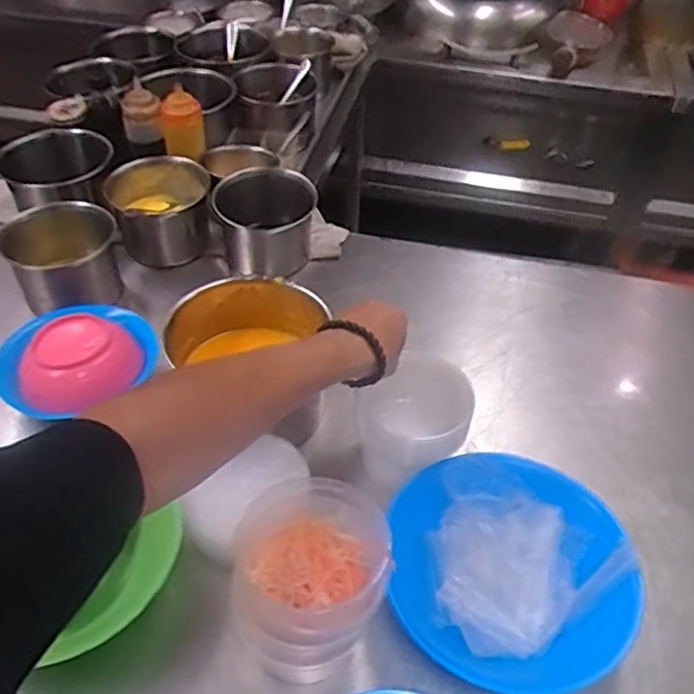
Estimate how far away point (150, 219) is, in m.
0.925
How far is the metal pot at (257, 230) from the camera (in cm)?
97.4
